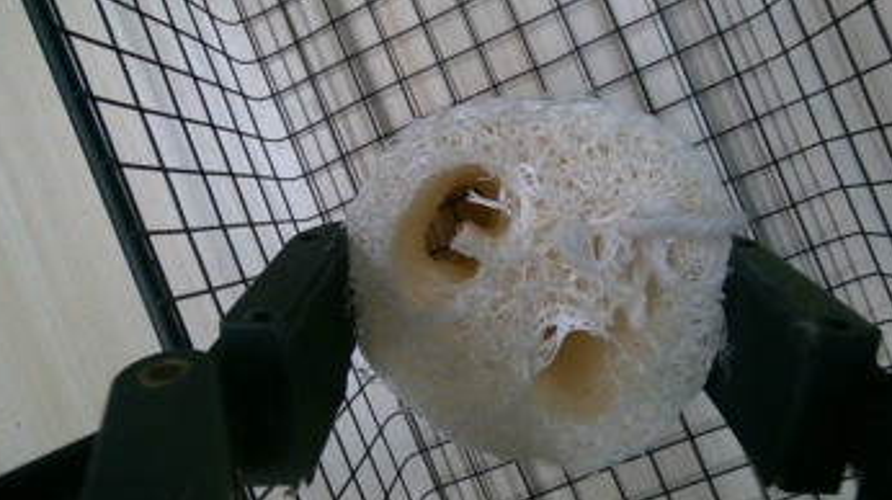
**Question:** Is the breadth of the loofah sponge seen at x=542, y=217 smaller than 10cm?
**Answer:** Yes

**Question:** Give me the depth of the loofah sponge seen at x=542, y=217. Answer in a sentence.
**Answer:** The loofah sponge seen at x=542, y=217 has a depth from the camera of 8.2cm.

